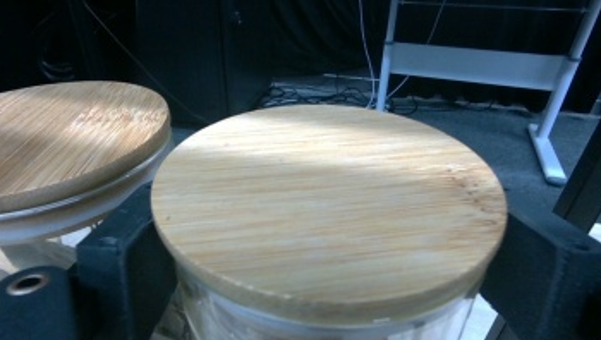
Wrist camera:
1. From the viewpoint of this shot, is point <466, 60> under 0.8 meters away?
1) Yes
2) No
2
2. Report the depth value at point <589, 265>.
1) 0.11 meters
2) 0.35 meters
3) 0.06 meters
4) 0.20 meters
3
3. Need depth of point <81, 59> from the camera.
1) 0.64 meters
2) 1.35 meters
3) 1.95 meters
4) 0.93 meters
2
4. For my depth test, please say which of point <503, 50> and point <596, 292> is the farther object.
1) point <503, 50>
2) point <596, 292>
1
